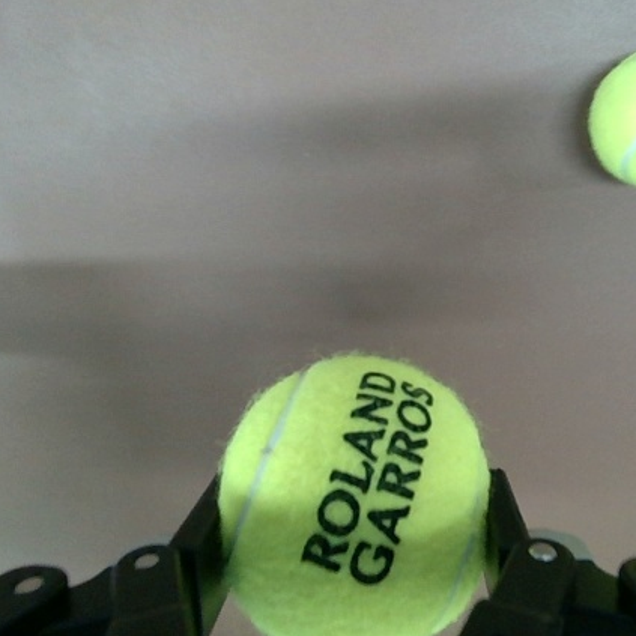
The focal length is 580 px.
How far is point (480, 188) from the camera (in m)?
0.344
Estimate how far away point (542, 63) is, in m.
0.314
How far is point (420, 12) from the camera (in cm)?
31.9
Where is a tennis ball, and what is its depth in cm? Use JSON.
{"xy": [354, 475], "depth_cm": 11.3}
